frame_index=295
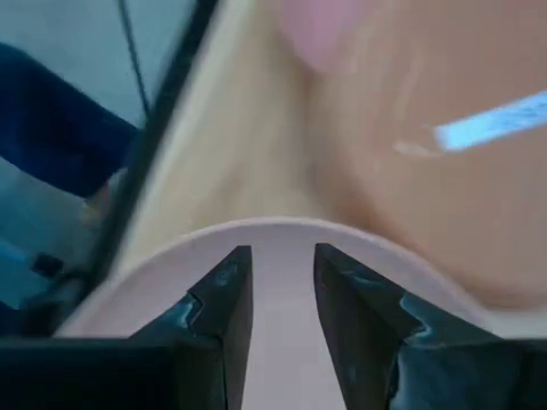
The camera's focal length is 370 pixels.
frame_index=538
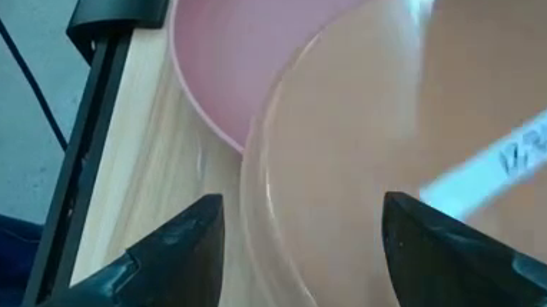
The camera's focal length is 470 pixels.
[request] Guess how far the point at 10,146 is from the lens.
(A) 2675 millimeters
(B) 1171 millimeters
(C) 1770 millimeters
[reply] B
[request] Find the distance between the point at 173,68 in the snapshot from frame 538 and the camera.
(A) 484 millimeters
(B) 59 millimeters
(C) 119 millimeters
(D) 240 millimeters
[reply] D
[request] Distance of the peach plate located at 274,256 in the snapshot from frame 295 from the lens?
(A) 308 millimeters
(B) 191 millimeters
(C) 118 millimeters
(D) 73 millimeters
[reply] B
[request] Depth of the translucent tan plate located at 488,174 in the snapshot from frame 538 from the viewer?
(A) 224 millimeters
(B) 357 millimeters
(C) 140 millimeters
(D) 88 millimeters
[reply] C
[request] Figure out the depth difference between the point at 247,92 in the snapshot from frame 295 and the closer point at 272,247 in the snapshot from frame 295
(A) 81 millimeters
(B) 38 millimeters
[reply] B
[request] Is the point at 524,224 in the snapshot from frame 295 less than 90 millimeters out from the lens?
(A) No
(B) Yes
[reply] A
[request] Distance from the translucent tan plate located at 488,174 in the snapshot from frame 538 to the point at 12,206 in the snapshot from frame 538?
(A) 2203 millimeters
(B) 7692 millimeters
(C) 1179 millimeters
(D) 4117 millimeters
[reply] C
